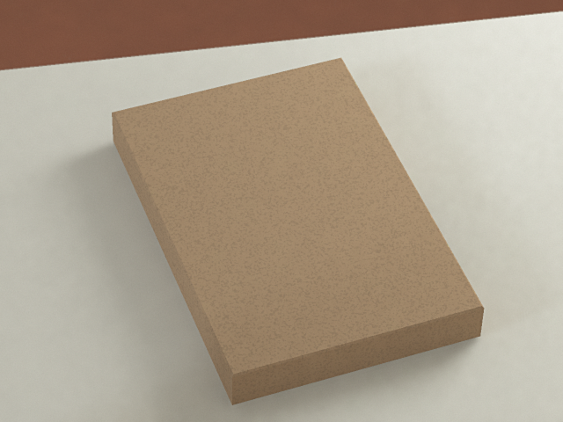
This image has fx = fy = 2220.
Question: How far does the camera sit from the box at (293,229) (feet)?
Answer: The camera is 3ft from the box at (293,229).

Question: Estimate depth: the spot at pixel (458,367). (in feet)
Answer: Depth: 3ft.

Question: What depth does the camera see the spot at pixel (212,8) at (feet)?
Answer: It's about 10ft away.

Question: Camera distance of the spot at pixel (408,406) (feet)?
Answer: It's roughly 3ft from the lens.

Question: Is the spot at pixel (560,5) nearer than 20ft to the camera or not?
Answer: Yep

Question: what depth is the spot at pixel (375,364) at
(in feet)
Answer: About 3ft.

